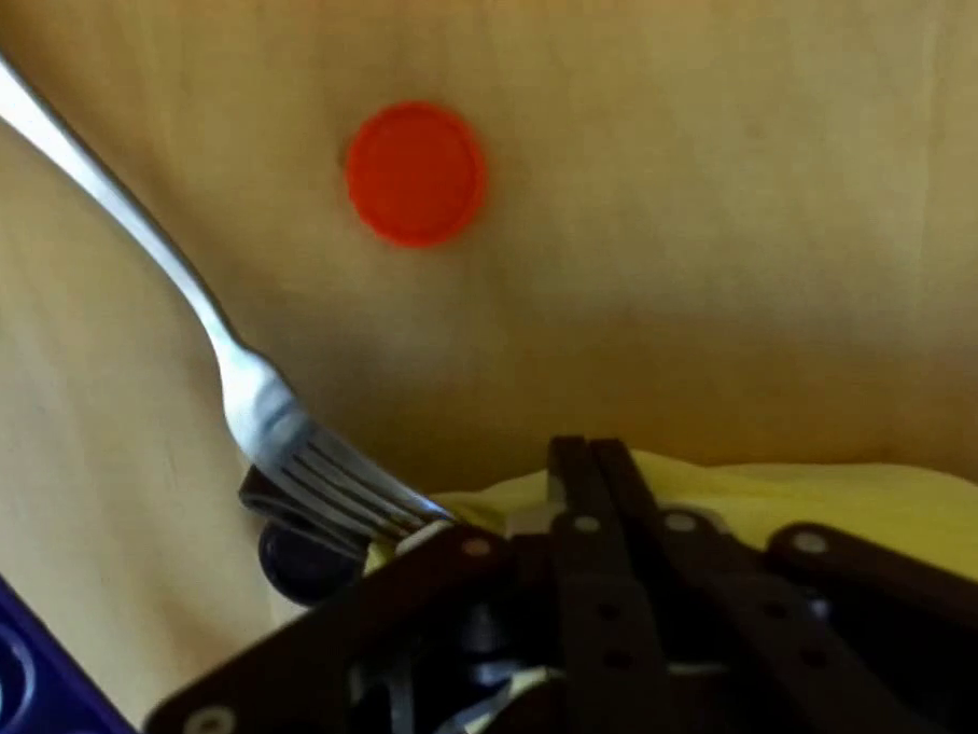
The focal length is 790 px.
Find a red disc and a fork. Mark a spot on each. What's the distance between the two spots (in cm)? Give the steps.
Red disc: pixel (415, 165), depth ≈ 17.6 cm
Fork: pixel (347, 492), depth ≈ 19.5 cm
Gap across the image ≈ 7.7 cm
Depth gap = 19.5 - 17.6 = 1.9 cm
Total distance = √(gap across the image² + depth gap²) = √(7.7² + 1.9²) = 7.9 cm
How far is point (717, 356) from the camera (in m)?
0.18
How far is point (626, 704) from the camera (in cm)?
8.0
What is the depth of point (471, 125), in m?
0.18
